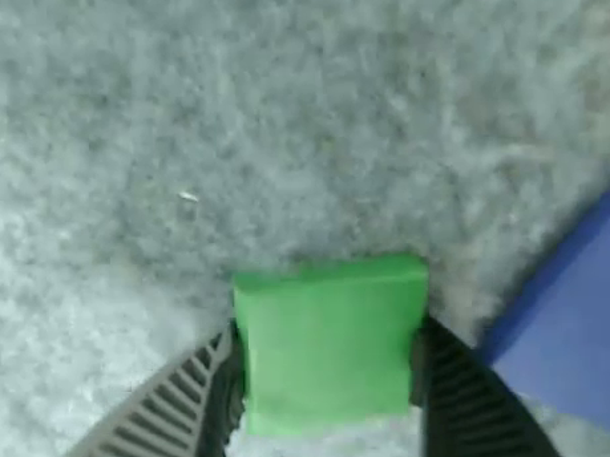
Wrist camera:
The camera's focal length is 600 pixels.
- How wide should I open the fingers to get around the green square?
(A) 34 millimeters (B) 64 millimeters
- (A)
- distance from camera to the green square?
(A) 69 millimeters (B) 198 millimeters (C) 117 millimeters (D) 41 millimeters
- (C)
